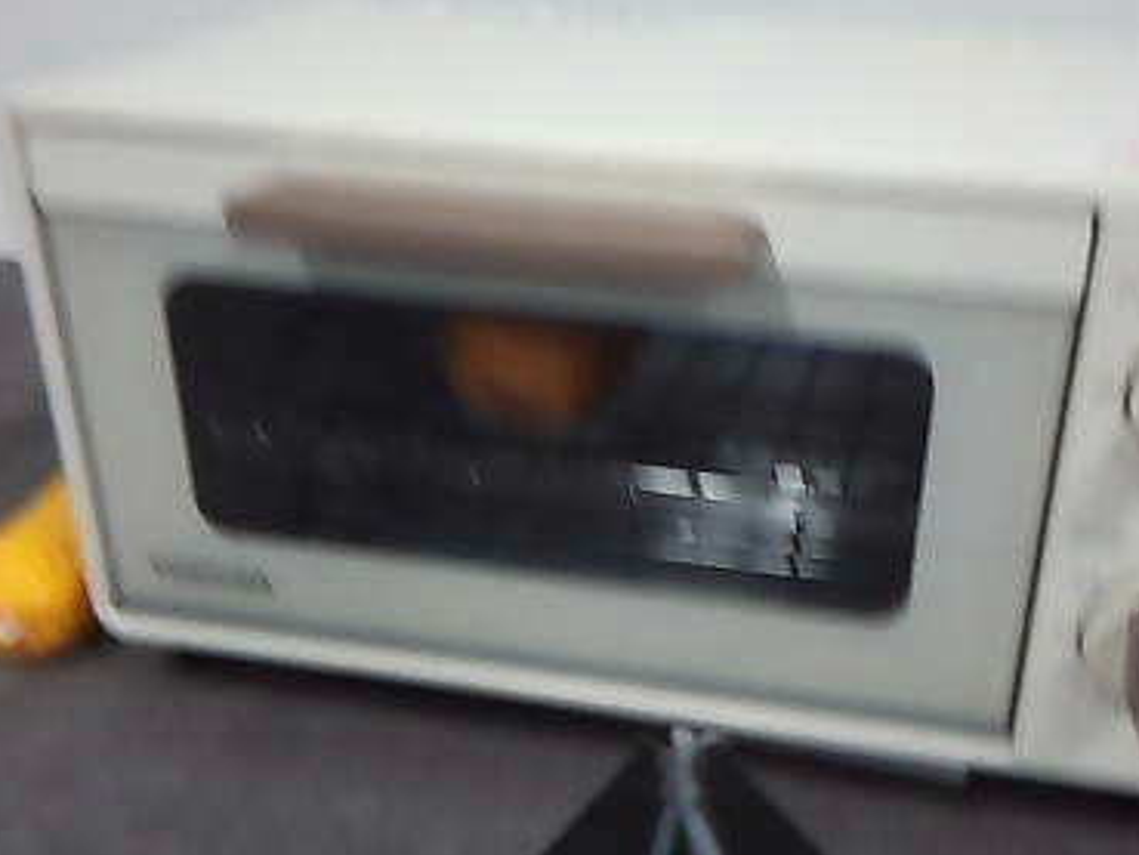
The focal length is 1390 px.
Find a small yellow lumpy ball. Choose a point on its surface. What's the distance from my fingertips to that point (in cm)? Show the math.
Where the fingertips would meet: at (689, 773), depth ≈ 13.4 cm
Small yellow lumpy ball: at (20, 594), depth ≈ 46.6 cm
Ahead = object depth − fingertip depth = 46.6 − 13.4 = 33.2 cm
Right of the fingertips ≈ -22.4 cm
Down from the fingertips ≈ 0.4 cm
Total distance = √(ahead² + right² + down²) = √(33.2² + (-22.4)² + 0.4²) = 40.1 cm
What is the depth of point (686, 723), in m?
0.430
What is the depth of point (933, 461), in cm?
36.9
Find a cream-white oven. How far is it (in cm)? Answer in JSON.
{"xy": [705, 307], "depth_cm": 36.1}
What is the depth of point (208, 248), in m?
0.385
